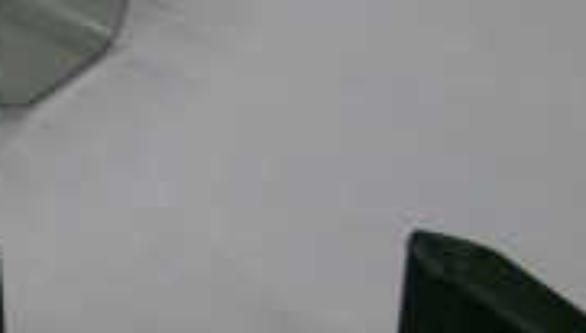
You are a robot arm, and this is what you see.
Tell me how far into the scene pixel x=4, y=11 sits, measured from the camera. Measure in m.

0.168

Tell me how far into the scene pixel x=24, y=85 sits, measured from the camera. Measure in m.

0.190

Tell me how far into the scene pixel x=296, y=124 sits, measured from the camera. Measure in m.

0.214

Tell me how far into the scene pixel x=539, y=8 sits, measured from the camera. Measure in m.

0.293

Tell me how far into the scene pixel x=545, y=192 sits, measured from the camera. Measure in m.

0.214

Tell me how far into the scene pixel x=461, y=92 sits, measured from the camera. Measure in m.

0.243

